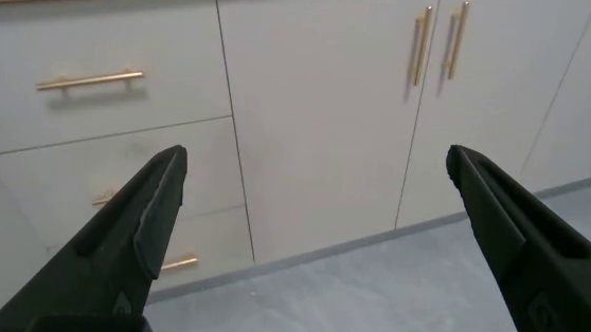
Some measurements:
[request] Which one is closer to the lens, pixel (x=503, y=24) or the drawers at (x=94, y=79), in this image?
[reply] the drawers at (x=94, y=79)
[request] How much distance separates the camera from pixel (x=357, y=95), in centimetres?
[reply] 74.4 cm
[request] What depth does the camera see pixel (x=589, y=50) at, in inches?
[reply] 33.4 in
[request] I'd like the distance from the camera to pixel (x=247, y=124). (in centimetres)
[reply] 69.3 cm
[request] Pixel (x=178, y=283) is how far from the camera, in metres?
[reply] 0.921 m
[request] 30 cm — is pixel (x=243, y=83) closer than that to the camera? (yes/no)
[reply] no
